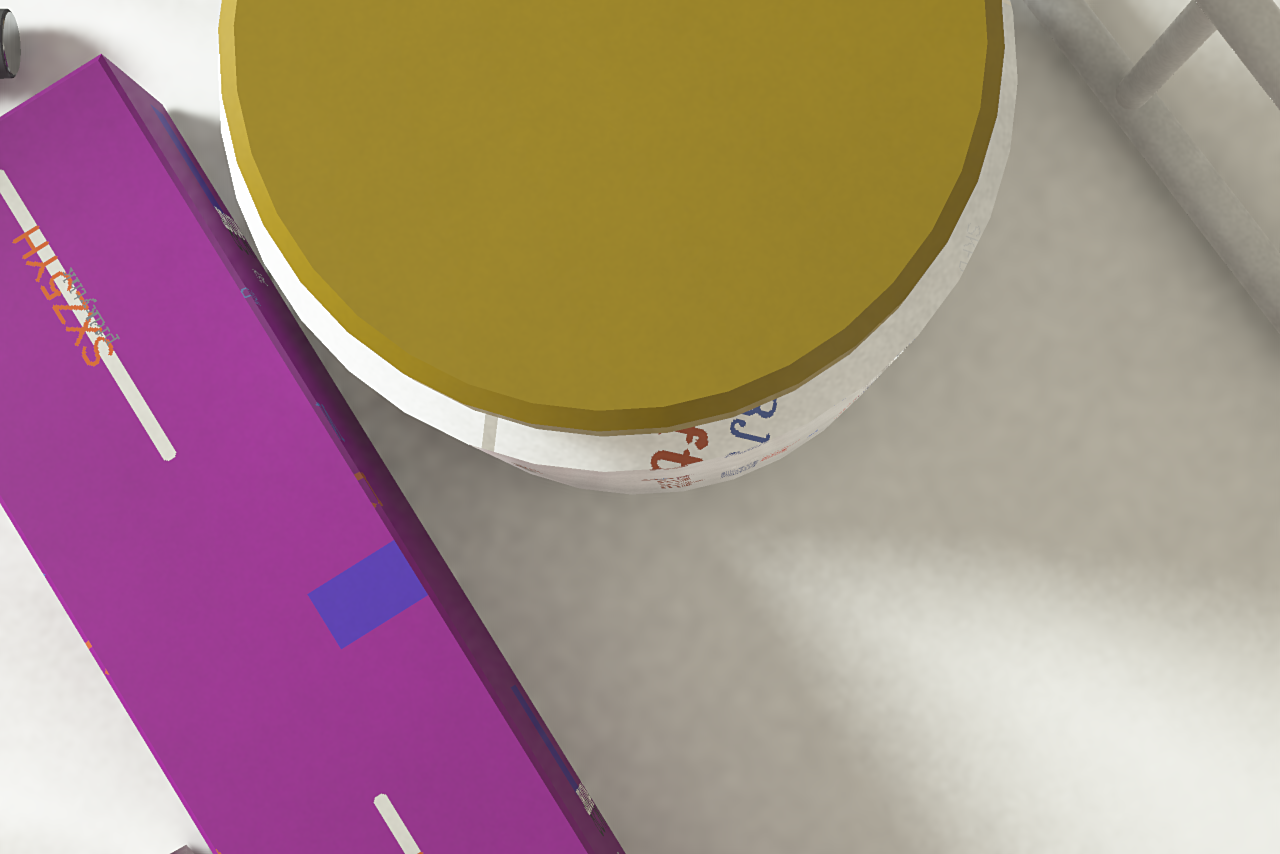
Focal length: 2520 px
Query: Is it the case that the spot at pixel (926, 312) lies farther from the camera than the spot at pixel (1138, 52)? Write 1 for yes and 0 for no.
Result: 0
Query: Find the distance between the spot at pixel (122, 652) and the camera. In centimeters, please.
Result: 34.0
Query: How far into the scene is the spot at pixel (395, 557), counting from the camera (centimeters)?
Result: 34.0
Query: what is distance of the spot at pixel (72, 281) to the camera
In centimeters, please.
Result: 34.3
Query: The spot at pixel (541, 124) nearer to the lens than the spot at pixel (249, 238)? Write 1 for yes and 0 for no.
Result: 1
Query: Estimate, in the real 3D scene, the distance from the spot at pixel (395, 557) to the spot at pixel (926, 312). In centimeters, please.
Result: 9.7
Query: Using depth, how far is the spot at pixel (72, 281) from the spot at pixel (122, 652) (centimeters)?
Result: 5.1
